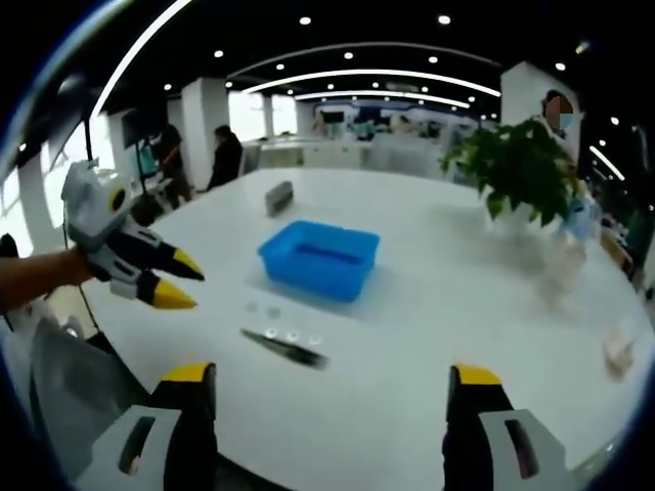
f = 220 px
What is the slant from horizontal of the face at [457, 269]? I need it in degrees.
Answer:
0°.
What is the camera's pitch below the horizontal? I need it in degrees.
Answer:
32°.
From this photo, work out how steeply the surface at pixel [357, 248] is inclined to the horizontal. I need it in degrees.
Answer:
79°.
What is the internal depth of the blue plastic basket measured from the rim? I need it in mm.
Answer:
50mm.
